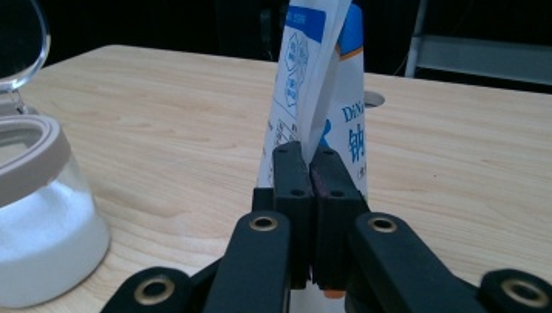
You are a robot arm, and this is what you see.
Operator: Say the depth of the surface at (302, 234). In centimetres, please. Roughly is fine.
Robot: About 8 centimetres from the camera.
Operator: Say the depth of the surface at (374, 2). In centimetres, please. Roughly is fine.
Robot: About 154 centimetres from the camera.
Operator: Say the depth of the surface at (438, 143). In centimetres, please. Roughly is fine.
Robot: About 32 centimetres from the camera.
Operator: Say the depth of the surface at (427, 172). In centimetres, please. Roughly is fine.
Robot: About 29 centimetres from the camera.
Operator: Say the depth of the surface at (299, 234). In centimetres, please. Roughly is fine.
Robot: About 8 centimetres from the camera.
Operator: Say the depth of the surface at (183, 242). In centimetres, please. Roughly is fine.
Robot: About 24 centimetres from the camera.
